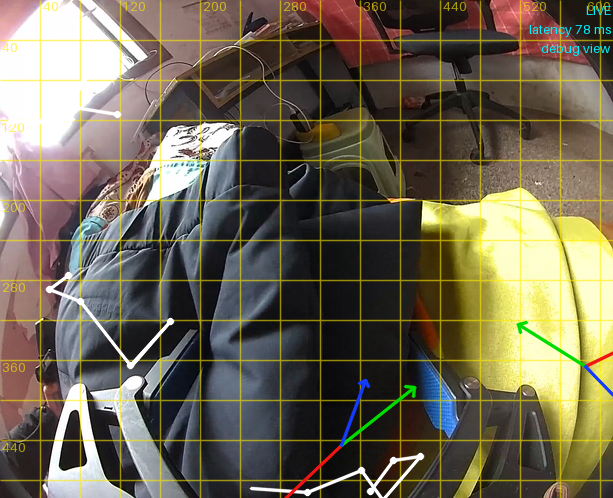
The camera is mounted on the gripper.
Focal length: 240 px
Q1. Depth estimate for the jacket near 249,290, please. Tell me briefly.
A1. Around 8.4 centimetres.

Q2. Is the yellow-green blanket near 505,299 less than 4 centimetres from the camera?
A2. no

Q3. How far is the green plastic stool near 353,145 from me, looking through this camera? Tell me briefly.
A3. Looks like 56.5 centimetres.

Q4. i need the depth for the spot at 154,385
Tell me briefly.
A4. 6.3 centimetres.

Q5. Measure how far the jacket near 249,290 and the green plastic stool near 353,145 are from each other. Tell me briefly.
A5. roughly 60.4 centimetres

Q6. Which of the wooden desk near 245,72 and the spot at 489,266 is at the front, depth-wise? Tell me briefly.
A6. The spot at 489,266, it seems.

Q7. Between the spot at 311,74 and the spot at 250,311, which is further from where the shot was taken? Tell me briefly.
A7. Probably the spot at 311,74.

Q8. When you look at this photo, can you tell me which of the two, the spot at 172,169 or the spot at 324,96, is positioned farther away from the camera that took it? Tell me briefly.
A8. Probably the spot at 324,96.

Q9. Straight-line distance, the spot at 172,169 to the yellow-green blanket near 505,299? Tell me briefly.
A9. Best guess: 40.1 centimetres.

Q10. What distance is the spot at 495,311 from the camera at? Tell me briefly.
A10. Estimated at 9.5 centimetres.

